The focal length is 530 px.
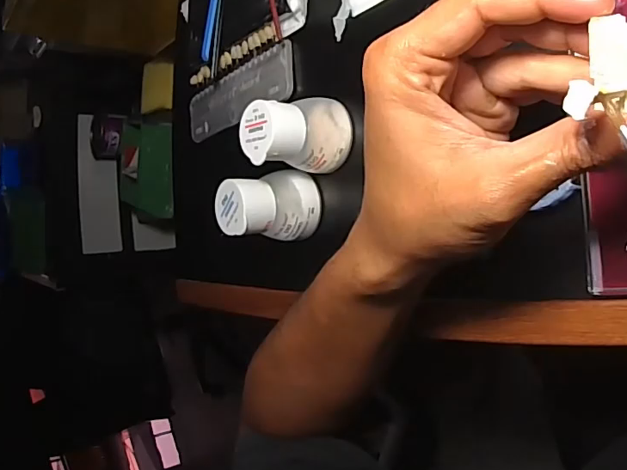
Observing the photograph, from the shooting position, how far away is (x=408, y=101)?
0.182 metres

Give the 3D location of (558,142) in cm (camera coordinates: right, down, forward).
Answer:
(8.0, -3.0, 15.8)

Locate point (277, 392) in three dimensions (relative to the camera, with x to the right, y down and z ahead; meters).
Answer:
(-0.027, 0.099, 0.326)

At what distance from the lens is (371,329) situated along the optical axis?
26.1cm

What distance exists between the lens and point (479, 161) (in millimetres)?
173

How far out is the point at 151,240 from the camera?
45.36 inches

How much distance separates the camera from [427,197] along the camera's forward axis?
18.5 centimetres

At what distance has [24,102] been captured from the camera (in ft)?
3.342

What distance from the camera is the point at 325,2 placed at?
35.6 centimetres

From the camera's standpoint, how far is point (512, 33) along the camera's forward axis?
17.5 cm

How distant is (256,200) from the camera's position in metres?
0.340
